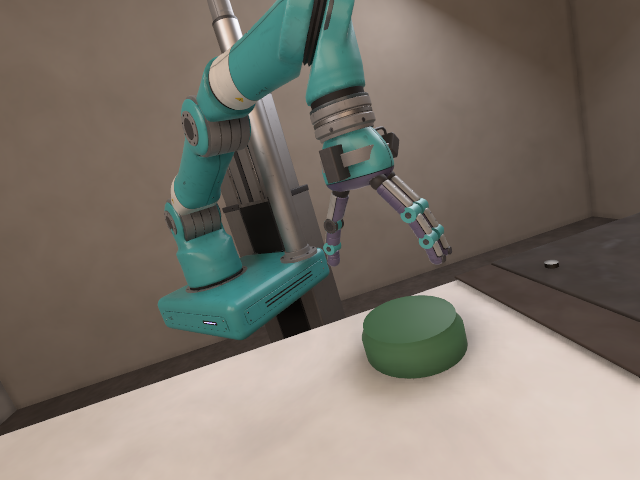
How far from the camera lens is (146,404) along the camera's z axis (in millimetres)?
404

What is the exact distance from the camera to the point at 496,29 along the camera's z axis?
219.0cm

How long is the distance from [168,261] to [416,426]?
2.19 m

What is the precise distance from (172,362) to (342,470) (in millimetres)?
2307

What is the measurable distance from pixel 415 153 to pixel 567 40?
132.5 cm

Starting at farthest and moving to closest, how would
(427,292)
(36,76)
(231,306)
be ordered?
(36,76)
(231,306)
(427,292)

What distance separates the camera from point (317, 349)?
0.41 meters

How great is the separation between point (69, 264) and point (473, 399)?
2.50m

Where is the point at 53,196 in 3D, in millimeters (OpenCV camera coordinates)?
(-1632, -266, 1993)

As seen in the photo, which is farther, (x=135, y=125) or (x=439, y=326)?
(x=135, y=125)

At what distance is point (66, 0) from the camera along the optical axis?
1826mm

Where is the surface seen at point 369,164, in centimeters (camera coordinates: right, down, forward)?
(4.5, -6.8, 29.3)

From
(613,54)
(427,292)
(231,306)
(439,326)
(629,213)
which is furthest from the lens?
(629,213)

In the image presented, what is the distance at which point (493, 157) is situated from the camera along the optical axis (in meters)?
2.35

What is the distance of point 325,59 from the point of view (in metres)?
0.28

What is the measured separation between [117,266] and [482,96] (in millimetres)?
2713

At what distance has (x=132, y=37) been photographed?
190.2 cm

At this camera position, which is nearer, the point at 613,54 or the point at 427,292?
the point at 427,292

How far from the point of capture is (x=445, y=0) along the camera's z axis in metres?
2.11

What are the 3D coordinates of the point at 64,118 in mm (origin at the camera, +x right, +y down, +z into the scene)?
(-1512, -719, 1927)

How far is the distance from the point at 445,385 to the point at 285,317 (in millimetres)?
702

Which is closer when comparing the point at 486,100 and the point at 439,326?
the point at 439,326

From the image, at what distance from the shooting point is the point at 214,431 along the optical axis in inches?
12.70
